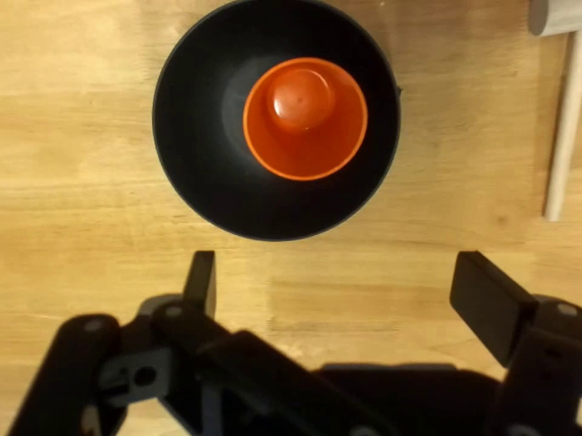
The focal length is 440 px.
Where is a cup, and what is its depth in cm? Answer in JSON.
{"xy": [305, 149], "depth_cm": 35.3}
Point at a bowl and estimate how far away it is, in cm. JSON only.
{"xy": [200, 140], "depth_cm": 36.8}
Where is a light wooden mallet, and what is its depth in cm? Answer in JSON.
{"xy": [570, 122], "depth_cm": 34.9}
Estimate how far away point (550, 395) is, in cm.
7.8
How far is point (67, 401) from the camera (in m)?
0.083
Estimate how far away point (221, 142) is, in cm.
38.2
